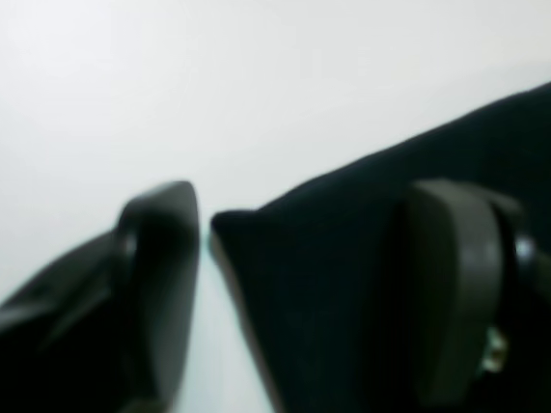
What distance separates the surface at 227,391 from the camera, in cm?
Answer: 11.4cm
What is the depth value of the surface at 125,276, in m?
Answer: 0.080m
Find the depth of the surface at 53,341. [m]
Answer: 0.071m
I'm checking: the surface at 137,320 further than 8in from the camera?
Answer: no
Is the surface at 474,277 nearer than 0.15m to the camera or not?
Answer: yes
